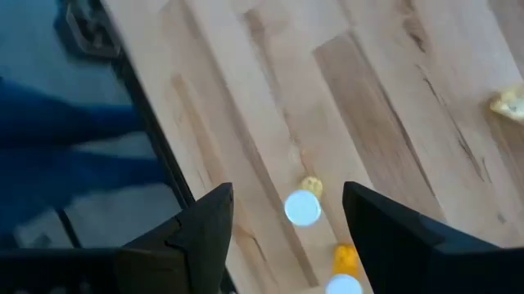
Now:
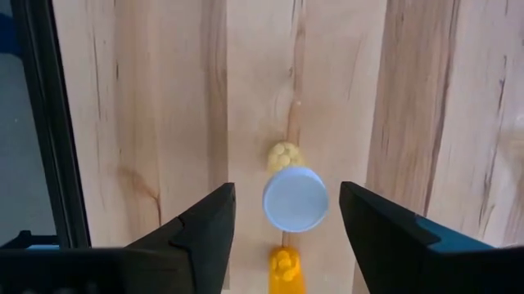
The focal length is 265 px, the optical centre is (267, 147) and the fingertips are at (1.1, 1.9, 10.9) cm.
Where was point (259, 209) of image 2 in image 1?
[312, 224]
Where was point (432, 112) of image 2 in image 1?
[394, 129]
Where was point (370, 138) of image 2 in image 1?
[358, 155]
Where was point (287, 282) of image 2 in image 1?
[351, 266]
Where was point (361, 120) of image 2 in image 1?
[346, 147]
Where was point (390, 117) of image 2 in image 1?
[364, 138]
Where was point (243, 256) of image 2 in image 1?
[318, 259]
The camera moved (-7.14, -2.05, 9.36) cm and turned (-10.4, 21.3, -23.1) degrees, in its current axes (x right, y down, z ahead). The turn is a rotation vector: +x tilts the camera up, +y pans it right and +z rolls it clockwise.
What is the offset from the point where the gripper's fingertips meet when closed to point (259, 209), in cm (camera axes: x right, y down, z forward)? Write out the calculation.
Same point in image 1: (312, 224)
Lens distortion: small
Without the rotation = (312, 224) rotated by (10.4, -21.3, 23.1) degrees = (191, 167)
Parallax in x = 191 - 259 = -68 px
Pixels from centre = 191 - 267 = -76 px
Depth = (focal length * move right - pixels from centre * move ahead) / parallax = (265 * (-7.14) - (-76) * 9.36) / (-68) = (-1892.1 - (-711.36)) / (-68) = -1180.74 / (-68) = 17.4 cm
Right of the camera = (x - centre x) * depth / focal length = (259 - 267) * 17.4 / 265 = -0.5 cm
Down from the camera = (y - centre y) * depth / focal length = (209 - 147) * 17.4 / 265 = 4.1 cm
From the fingertips = (right, down, depth) - fingertips = (-0.5, 4.1, 17.4) - (1.1, 1.9, 10.9) = (-1.6, 2.2, 6.5) cm
Is that point where the fingertips would close? no
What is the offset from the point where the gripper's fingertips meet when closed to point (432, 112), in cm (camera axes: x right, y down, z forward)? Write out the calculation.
Same point in image 1: (394, 129)
Lens distortion: small
Without the rotation = (394, 129) rotated by (10.4, -21.3, 23.1) degrees = (296, 113)
Parallax in x = 296 - 432 = -136 px
Pixels from centre = 296 - 267 = 29 px
Depth = (focal length * move right - pixels from centre * move ahead) / parallax = (265 * (-7.14) - 29 * 9.36) / (-136) = (-1892.1 - 271.44) / (-136) = -2163.54 / (-136) = 15.9 cm
Right of the camera = (x - centre x) * depth / focal length = (432 - 267) * 15.9 / 265 = 9.9 cm
Down from the camera = (y - centre y) * depth / focal length = (112 - 147) * 15.9 / 265 = -2.1 cm
From the fingertips = (right, down, depth) - fingertips = (9.9, -2.1, 15.9) - (1.1, 1.9, 10.9) = (8.8, -4.0, 5.0) cm
Is that point where the fingertips would close? no
